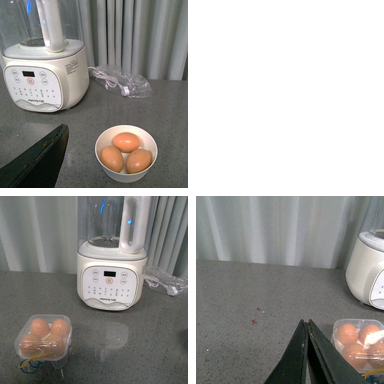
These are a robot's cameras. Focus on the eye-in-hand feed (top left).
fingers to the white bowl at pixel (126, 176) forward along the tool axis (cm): 8
